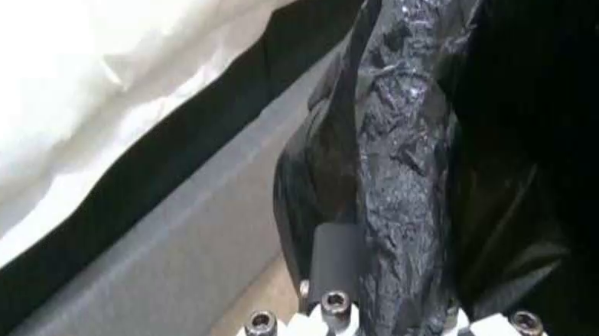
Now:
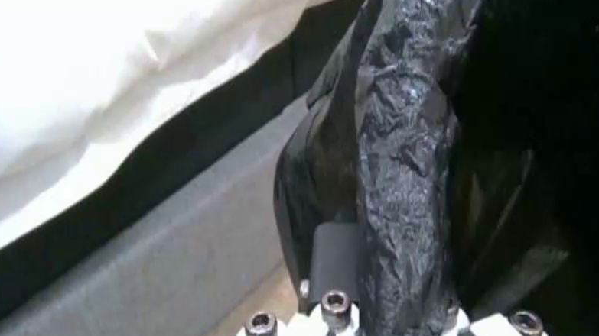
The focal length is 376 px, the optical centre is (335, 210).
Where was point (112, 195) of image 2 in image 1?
[88, 218]
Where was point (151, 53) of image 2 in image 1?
[112, 77]
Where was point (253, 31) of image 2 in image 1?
[220, 40]
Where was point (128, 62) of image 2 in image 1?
[85, 89]
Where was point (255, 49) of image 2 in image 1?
[224, 57]
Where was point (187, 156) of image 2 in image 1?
[164, 171]
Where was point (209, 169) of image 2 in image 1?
[188, 181]
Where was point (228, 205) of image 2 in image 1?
[209, 214]
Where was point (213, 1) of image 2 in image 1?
[173, 17]
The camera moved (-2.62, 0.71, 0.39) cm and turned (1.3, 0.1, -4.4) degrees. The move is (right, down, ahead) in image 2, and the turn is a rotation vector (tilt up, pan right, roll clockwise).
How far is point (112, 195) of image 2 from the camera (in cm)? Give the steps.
Same point in image 1: (88, 218)
Lens distortion: small
With the camera's turn undone = (88, 218) rotated by (-1.3, -0.1, 4.4) degrees = (87, 208)
Disparity in x = 87 - 112 = -25 px
Pixels from centre = 87 - 335 = -248 px
Depth = (focal length · move right - pixels from centre · move ahead) / disparity = (376 · (-2.62) - (-248) · 0.39) / (-25) = (-985.12 - (-96.72)) / (-25) = -888.4 / (-25) = 35.5 cm
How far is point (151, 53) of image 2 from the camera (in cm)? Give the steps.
Same point in image 1: (112, 77)
Lens distortion: small, but non-square pixels can throw off triangulation
Depth ≈ 29.6 cm
